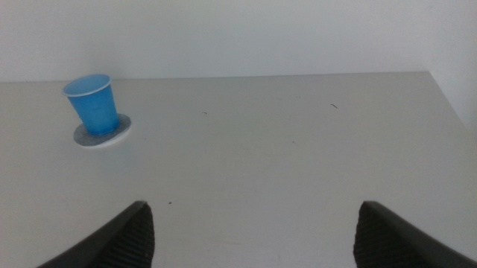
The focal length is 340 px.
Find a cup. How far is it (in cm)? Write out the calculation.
Location: (88, 92)
Endpoints: (84, 77), (96, 135)
Apparent span = √((96 − 84)² + (135 − 77)²) = 59 px
Actual span ≈ 8.8 cm
Distance from the camera = focal length × actual span ÷ apparent span = 340 × 8.8 ÷ 59 = 50.7 cm
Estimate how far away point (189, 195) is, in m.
0.40
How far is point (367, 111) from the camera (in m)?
0.52
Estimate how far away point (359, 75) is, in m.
0.63
